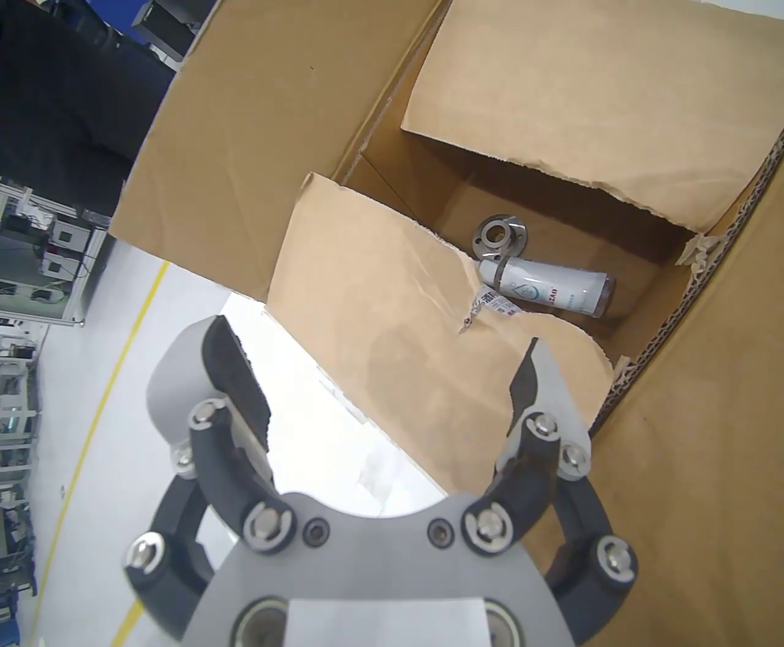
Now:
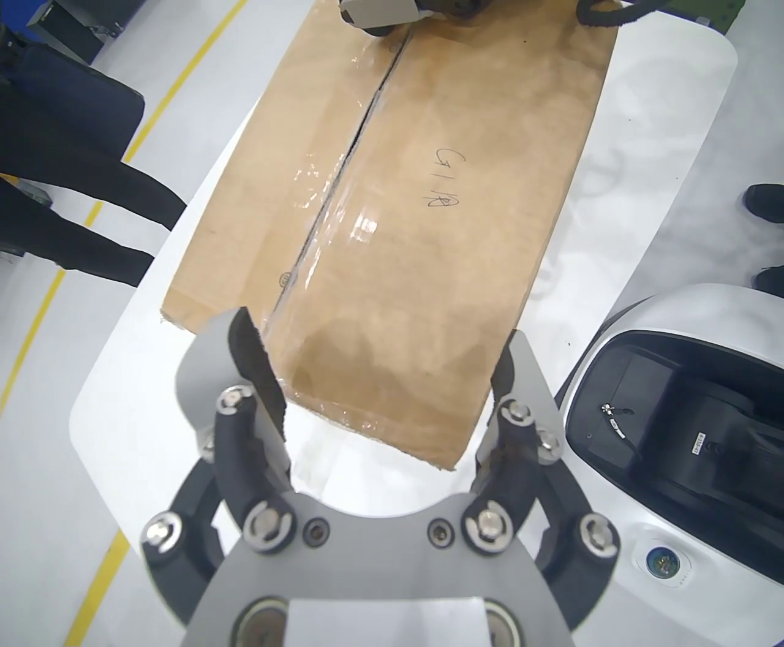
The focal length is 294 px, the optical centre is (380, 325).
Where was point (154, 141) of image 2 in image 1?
hidden
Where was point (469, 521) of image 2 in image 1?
on the gripper
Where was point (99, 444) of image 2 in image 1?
hidden
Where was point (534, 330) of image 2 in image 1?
hidden
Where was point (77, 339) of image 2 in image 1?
[182, 314]
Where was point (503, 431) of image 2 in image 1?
on the gripper
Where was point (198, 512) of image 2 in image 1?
on the gripper
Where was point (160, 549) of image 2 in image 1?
on the gripper
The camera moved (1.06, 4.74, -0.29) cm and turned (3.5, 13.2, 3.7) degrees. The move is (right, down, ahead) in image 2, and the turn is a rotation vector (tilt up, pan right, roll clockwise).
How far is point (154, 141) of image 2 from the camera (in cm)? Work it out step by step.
In image 1: hidden, so can't triangulate
Estimated depth ≈ 152.5 cm
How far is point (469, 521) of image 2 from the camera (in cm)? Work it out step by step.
In image 1: it moves with the camera, so can't triangulate
Estimated depth ≈ 5.8 cm
